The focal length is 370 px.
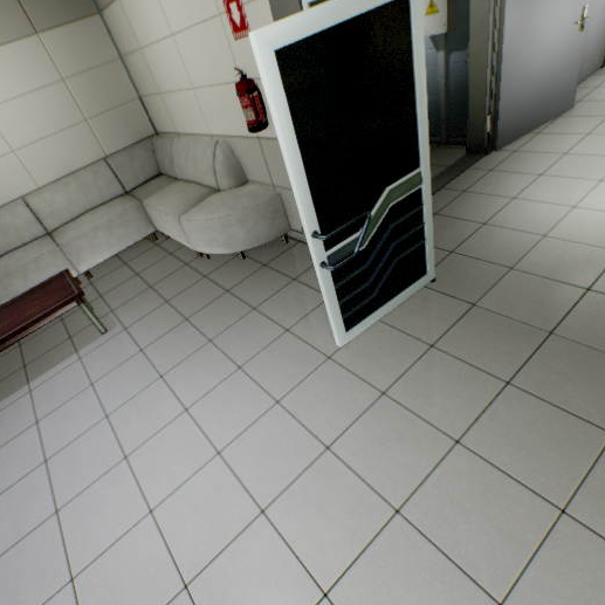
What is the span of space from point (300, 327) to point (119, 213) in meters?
3.25

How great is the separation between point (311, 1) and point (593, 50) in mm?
5124

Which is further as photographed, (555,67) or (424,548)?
(555,67)

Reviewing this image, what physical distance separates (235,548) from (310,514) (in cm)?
42

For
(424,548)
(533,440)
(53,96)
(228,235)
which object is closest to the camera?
(424,548)

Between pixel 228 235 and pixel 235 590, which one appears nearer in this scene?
pixel 235 590

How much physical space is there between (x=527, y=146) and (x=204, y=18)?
371cm

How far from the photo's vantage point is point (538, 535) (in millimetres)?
1681

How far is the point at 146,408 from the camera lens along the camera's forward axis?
9.20ft

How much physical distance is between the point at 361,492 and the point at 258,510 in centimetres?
57

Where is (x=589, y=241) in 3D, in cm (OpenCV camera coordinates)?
(218, -46, 303)

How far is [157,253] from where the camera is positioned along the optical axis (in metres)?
4.94

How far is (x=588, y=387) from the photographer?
7.01 ft

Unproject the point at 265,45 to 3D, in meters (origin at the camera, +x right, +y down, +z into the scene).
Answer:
(-0.17, -1.12, 1.64)

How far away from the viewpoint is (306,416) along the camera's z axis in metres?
2.42

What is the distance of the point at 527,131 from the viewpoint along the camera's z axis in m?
4.65

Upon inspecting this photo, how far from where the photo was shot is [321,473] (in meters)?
2.11

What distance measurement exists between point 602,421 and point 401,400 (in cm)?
97

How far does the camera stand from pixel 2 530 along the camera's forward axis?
2.29 m

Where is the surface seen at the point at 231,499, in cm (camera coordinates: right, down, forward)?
(-42, 113, 211)

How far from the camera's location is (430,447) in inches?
81.9

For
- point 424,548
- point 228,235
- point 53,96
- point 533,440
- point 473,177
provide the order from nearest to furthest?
point 424,548 → point 533,440 → point 228,235 → point 473,177 → point 53,96

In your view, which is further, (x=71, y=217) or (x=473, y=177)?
(x=71, y=217)
